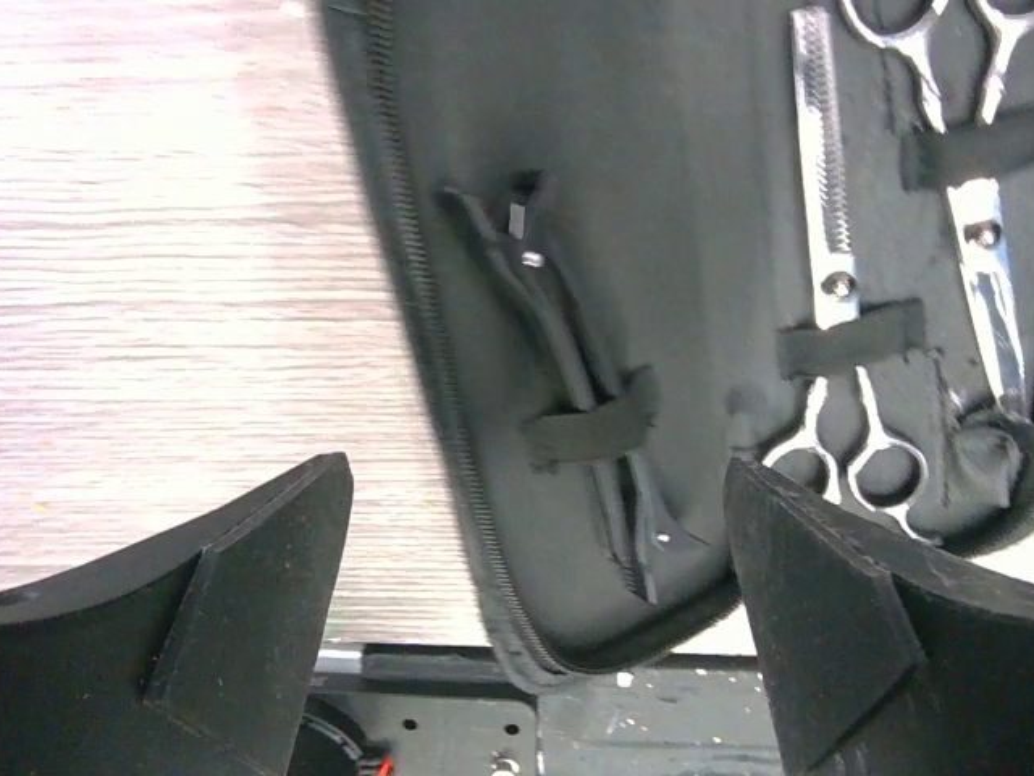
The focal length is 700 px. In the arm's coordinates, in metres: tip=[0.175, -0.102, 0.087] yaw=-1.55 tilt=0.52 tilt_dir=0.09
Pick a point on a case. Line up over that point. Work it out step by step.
Case: pixel (574, 125)
Spot straight below the gripper: (545, 370)
Gap right in the picture ≈ 0.008 m
Gap up in the picture ≈ 0.071 m
Picture right, in the arm's axes = (cos(yaw), sin(yaw)) = (cos(-1.55), sin(-1.55)) = (0.021, -1.000)
Picture up, in the arm's axes = (-sin(yaw), cos(yaw)) = (1.000, 0.021)
Move = gap right × picture right + gap up × picture up = 0.008 × (0.021, -1.000) + 0.071 × (1.000, 0.021) = (0.071, -0.007) m
Goal = tip + move = (0.175, -0.102) + (0.071, -0.007) = (0.246, -0.109) m
Length of the move = √(0.071² + (-0.007)²) = 0.071 m
Already lined up (within 0.02 m)? 0.071 ≥ 0.02, so no
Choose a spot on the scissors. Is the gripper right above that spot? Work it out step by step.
Scissors: pixel (973, 198)
Spot straight below the gripper: (545, 370)
Gap right in the picture ≈ 0.121 m
Gap up in the picture ≈ 0.051 m
Picture right, in the arm's axes = (cos(yaw), sin(yaw)) = (cos(-1.55), sin(-1.55)) = (0.021, -1.000)
Picture up, in the arm's axes = (-sin(yaw), cos(yaw)) = (1.000, 0.021)
Move = gap right × picture right + gap up × picture up = 0.121 × (0.021, -1.000) + 0.051 × (1.000, 0.021) = (0.054, -0.120) m
Goal = tip + move = (0.175, -0.102) + (0.054, -0.120) = (0.229, -0.222) m
Length of the move = √(0.054² + (-0.120)²) = 0.132 m
Lined up (within 0.02 m)? 0.132 ≥ 0.02, so no
